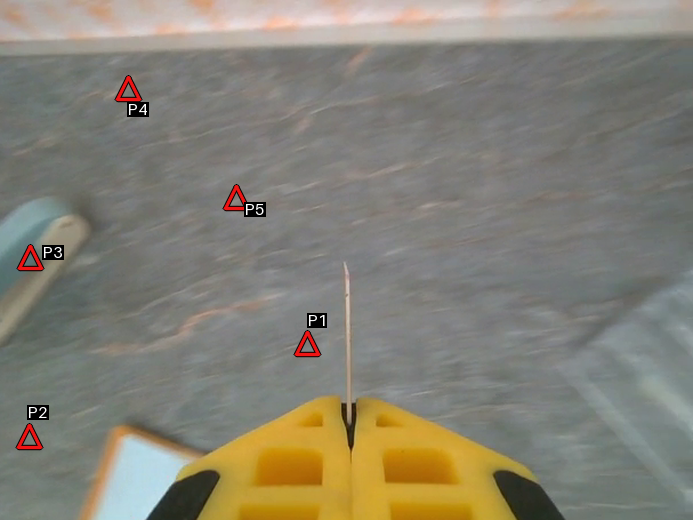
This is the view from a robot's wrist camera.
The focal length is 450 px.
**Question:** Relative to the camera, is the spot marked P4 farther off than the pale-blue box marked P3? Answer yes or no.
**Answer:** yes

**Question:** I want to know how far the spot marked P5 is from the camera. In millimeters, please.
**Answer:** 398

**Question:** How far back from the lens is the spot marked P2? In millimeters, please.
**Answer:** 397

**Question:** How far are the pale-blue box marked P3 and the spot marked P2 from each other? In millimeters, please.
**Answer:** 158

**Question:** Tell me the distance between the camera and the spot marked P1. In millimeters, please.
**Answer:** 341

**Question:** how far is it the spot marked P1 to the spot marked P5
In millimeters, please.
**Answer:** 148

